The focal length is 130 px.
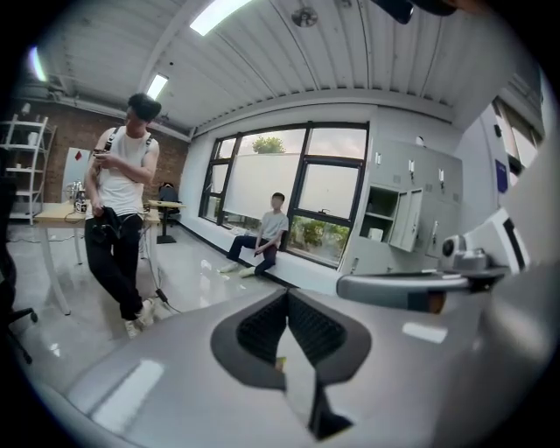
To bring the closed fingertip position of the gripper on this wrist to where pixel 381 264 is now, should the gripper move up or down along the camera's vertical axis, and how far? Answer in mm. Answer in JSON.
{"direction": "down", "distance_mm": 256}

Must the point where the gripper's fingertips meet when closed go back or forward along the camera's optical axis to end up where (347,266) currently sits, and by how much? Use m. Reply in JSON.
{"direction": "forward", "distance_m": 0.865}

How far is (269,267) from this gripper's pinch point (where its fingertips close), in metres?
1.562

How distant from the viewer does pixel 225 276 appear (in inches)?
62.50

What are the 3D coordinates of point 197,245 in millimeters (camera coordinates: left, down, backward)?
(1586, 393, -2244)

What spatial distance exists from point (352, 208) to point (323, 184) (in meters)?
0.513

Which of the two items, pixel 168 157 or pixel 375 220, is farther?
pixel 168 157

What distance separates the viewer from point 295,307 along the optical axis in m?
0.093

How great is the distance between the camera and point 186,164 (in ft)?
9.567

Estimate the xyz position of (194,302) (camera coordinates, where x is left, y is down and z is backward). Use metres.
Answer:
(0.839, 0.753, -1.042)

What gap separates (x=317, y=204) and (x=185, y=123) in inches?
144.88

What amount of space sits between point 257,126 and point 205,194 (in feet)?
6.298

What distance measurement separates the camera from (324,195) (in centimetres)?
173.4

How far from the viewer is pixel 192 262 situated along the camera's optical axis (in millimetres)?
1679

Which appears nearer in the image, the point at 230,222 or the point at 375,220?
the point at 375,220

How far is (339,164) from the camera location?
163.4 cm

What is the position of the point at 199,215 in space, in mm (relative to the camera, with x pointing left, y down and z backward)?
(1987, -217, -2900)

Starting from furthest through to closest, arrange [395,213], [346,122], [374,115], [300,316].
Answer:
[346,122]
[374,115]
[395,213]
[300,316]

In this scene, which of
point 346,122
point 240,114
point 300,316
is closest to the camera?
point 300,316

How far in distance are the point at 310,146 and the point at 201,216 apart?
9.130 feet

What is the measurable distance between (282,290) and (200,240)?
9.742 feet

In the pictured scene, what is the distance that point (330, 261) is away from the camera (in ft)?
5.654

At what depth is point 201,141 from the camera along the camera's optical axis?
266.6 centimetres

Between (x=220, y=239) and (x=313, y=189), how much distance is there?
1.796 m

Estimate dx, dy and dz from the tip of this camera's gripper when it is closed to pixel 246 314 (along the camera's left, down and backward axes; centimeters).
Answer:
(2.8, -0.3, 4.5)

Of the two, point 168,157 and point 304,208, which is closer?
point 304,208
